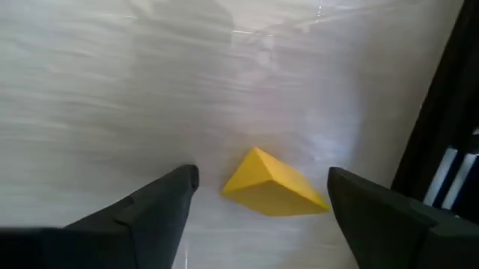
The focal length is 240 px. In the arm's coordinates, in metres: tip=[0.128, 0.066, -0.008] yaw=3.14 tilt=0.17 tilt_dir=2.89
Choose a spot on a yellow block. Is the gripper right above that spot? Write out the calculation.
Yellow block: at (272, 187)
Spot straight below the gripper: (262, 174)
Gap right in the image ≈ 0.001 m
Gap up in the image ≈ 0.002 m
Image right, in the arm's axes = (cos(yaw), sin(yaw)) = (cos(3.14), sin(3.14)) = (-1.000, 0.002)
Image up, in the arm's axes = (-sin(yaw), cos(yaw)) = (-0.002, -1.000)
Move = gap right * image right + gap up * image up = 0.001 * (-1.000, 0.002) + 0.002 * (-0.002, -1.000) = (-0.001, -0.002) m
Goal = tip + move = (0.128, 0.066) + (-0.001, -0.002) = (0.127, 0.064) m
Distance to move = sqrt((-0.001)^2 + (-0.002)^2) = 0.002 m
Lined up (within 0.02 m)? 0.002 < 0.02, so yes
